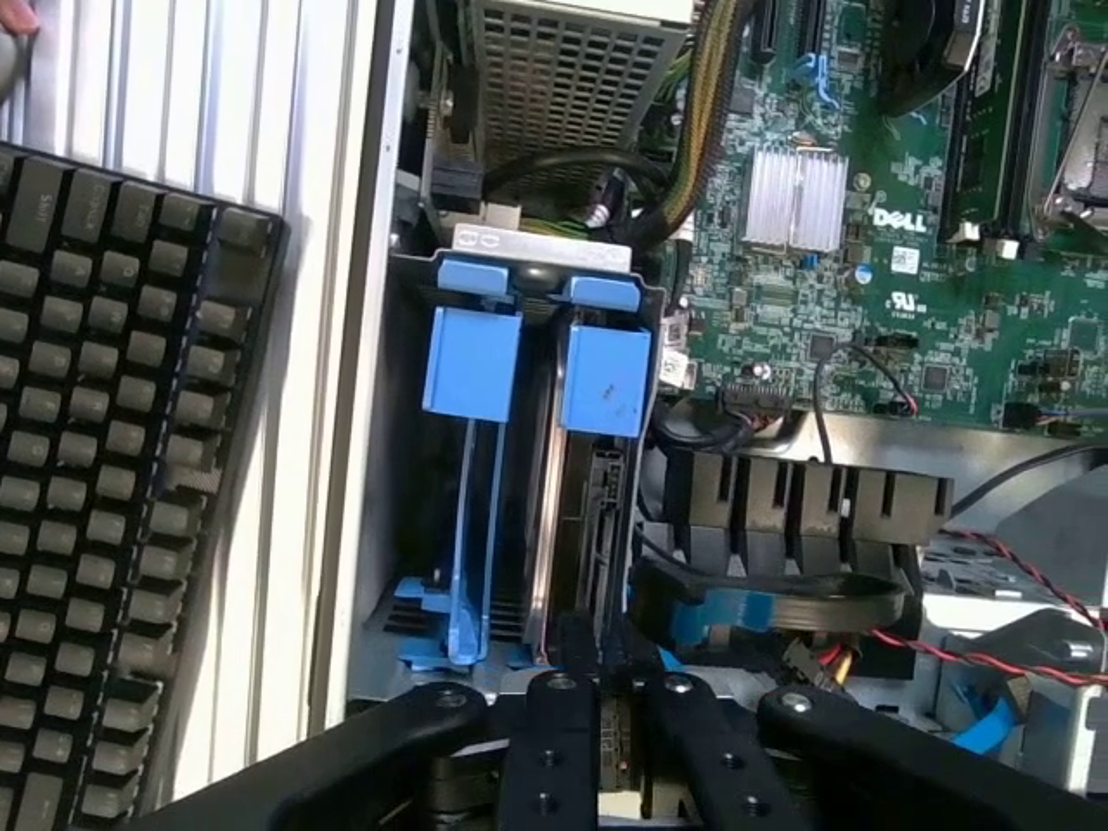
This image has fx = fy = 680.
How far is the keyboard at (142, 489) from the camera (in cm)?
29.5
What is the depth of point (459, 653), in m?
0.19
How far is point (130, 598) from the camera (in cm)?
28.6
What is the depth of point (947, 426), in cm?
32.7
